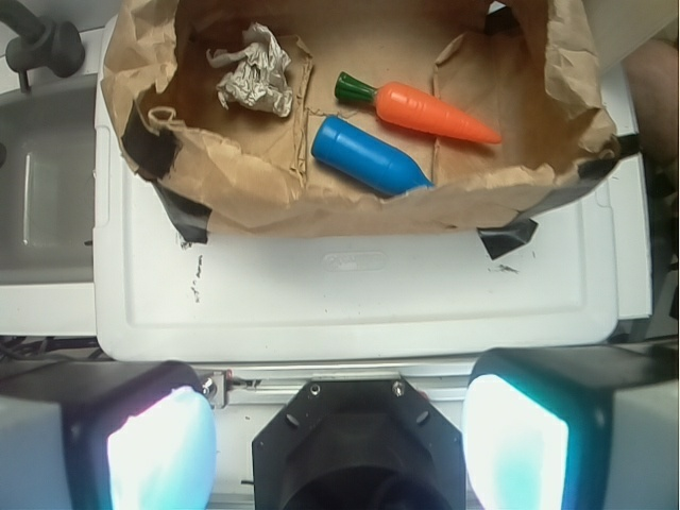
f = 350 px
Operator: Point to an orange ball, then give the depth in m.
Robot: not in frame
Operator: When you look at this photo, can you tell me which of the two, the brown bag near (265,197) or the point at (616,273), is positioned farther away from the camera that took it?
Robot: the point at (616,273)
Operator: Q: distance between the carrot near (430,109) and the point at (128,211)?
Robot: 0.244 m
